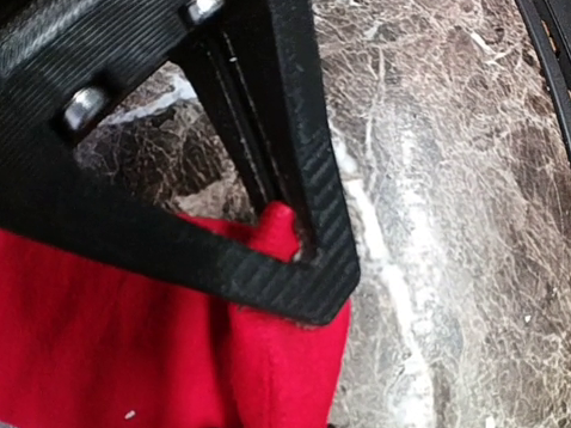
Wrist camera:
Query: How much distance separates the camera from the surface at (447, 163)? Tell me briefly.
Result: I'd say 12.2 cm.
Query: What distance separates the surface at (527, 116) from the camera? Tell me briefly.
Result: 12.7 cm.
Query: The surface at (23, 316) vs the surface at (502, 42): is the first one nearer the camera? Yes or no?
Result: yes
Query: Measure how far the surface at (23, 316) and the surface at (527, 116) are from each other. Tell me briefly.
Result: Around 17.9 cm, point to point.
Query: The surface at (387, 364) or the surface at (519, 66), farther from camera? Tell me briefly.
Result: The surface at (519, 66) is deeper.
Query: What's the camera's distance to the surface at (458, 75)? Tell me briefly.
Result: 13.1 cm.
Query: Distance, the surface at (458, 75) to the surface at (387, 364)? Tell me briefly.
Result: Somewhere around 9.9 cm.
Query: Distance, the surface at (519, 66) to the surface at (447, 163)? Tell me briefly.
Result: Approximately 5.7 cm.
